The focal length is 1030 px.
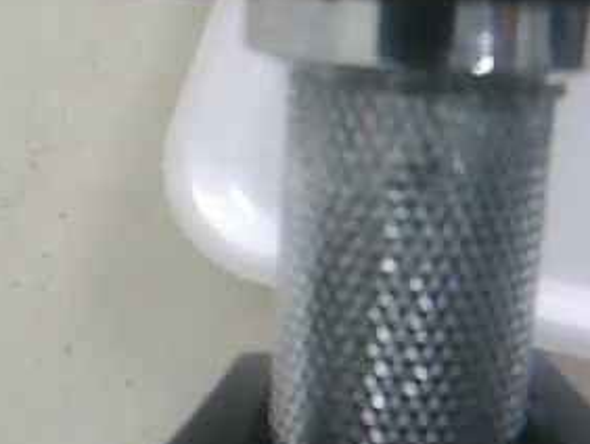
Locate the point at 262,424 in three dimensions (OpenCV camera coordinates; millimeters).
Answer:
(-3, 20, 102)

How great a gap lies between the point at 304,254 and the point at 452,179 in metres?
0.016

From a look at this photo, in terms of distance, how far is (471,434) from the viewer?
0.094 meters

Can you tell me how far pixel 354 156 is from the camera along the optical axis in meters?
0.088

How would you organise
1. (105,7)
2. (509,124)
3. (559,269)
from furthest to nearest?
(105,7) → (559,269) → (509,124)

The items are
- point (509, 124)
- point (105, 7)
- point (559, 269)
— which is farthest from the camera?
point (105, 7)

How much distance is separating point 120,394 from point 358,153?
0.155m

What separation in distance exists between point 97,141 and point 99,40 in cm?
3.0

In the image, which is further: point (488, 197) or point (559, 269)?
point (559, 269)

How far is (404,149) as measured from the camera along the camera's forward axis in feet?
0.283

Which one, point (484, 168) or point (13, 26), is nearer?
point (484, 168)

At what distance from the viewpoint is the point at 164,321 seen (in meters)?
0.235

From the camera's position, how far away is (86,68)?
0.269 m

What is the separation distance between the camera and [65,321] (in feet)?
0.786

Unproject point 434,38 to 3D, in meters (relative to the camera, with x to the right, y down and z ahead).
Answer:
(0.011, -0.015, 0.082)

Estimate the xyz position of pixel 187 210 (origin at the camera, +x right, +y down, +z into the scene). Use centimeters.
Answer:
(-2.5, -0.3, 24.6)

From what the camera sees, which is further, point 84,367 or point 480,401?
point 84,367

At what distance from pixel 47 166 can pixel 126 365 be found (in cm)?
5.7

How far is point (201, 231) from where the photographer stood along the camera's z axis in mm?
243

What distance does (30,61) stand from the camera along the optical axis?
0.273m

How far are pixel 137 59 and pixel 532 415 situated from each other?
7.42 inches

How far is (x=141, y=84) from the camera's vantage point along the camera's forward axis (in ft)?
0.866

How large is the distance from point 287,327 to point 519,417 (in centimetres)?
2.4
